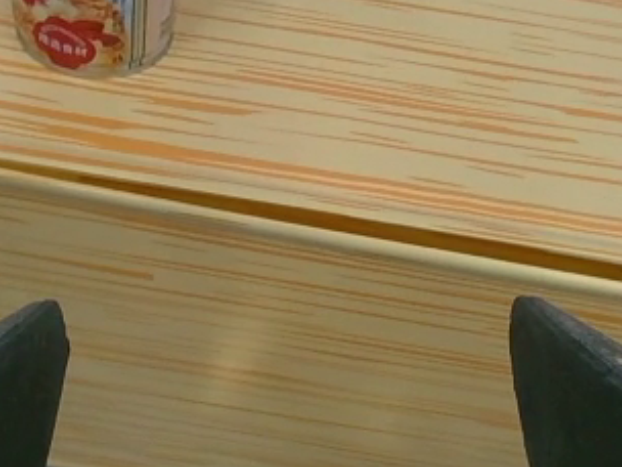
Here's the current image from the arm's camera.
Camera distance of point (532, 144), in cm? 31.9
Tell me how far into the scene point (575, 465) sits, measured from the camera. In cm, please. 11.3
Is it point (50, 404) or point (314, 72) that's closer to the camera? point (50, 404)
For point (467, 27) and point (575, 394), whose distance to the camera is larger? point (467, 27)
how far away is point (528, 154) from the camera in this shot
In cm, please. 31.5
